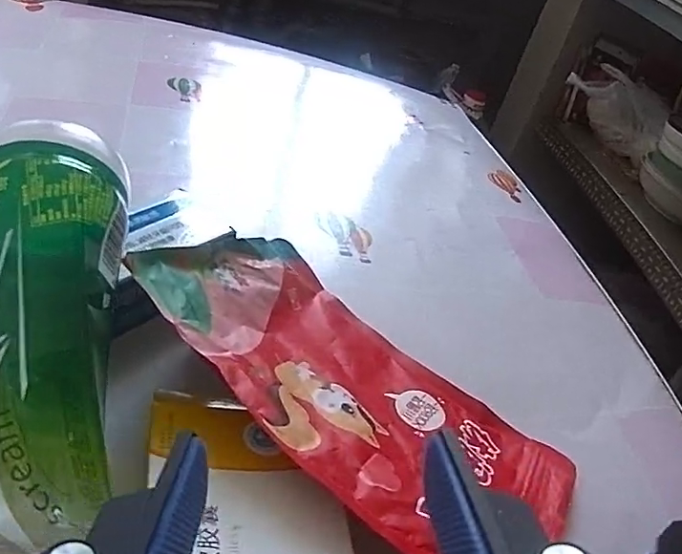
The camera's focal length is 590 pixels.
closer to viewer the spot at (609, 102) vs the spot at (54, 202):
the spot at (54, 202)
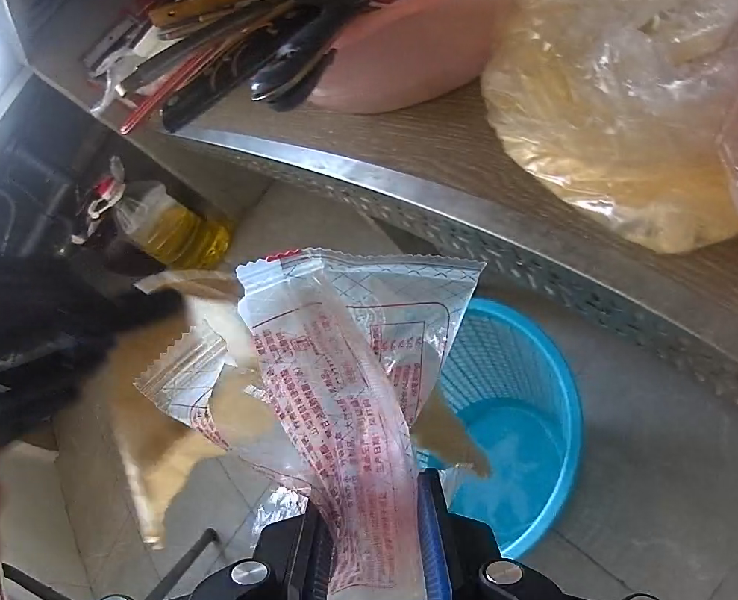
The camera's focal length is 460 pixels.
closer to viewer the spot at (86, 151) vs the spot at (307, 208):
the spot at (307, 208)
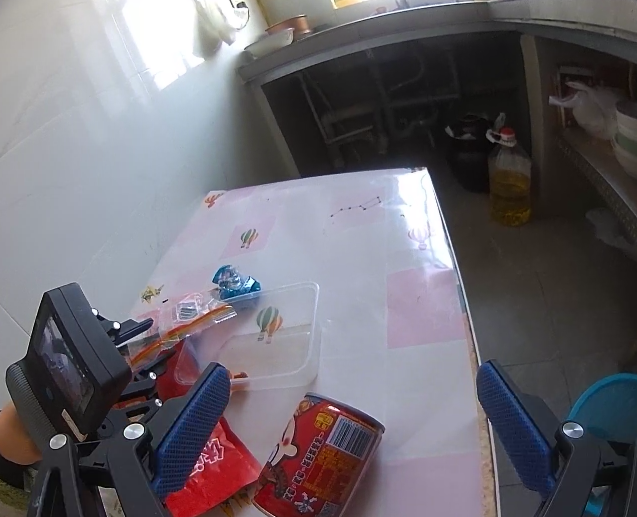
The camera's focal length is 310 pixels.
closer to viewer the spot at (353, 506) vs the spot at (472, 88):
the spot at (353, 506)
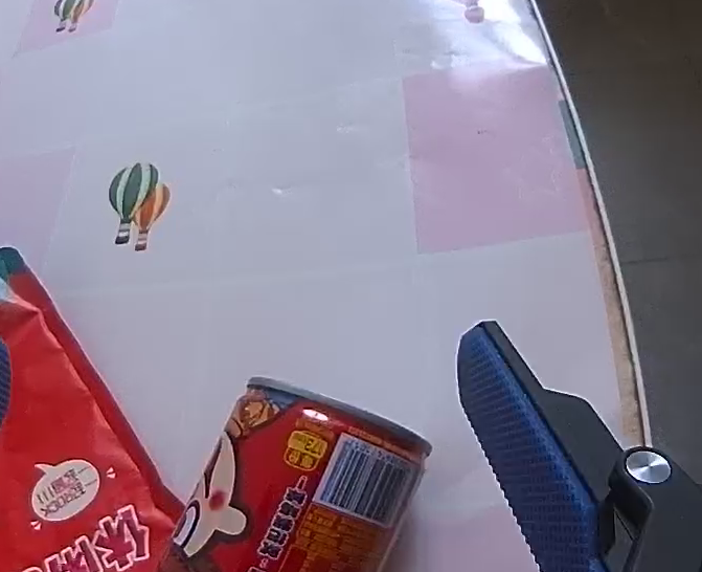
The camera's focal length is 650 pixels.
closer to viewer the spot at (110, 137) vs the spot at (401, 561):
the spot at (401, 561)
